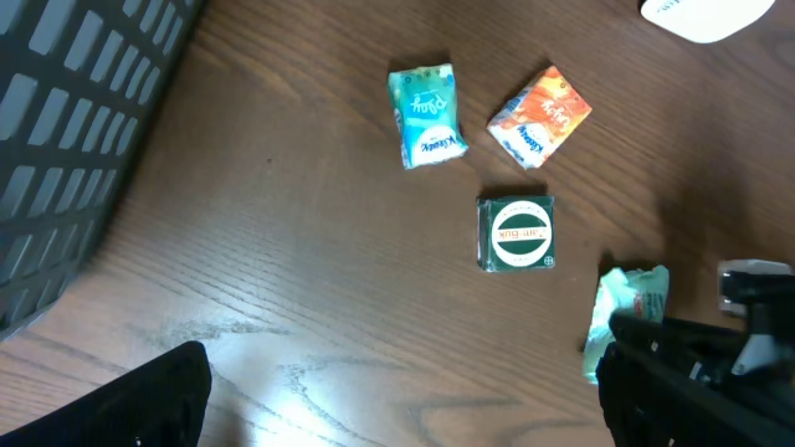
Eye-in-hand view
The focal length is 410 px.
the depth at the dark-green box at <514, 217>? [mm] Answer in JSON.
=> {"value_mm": 340}
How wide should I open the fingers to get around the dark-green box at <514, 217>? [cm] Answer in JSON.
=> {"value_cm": 6.5}
